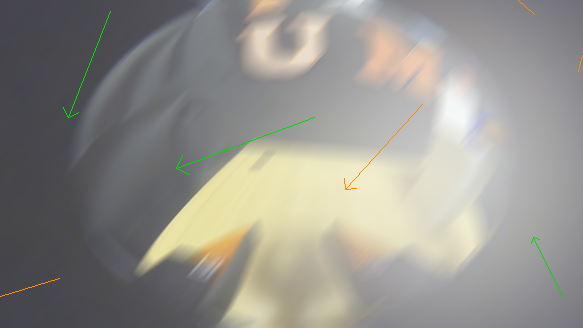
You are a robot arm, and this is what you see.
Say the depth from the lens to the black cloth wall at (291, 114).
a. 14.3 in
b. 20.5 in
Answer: b
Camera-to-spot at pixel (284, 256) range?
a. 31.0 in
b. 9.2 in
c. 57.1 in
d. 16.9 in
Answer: b
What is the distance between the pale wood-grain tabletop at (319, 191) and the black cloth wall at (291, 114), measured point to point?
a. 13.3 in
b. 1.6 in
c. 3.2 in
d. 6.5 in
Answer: a
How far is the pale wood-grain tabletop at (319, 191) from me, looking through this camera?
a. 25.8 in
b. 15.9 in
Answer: b
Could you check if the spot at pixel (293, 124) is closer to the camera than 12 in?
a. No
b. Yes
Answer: a
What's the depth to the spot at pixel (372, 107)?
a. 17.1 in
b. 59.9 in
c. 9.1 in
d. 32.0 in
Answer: a
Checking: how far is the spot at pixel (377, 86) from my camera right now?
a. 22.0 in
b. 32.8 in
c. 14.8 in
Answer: c
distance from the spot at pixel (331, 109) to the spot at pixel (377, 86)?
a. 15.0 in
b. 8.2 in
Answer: b
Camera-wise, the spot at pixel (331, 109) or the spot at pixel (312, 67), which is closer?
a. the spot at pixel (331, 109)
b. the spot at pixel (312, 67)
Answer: b
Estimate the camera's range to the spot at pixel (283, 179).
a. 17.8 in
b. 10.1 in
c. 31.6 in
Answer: a
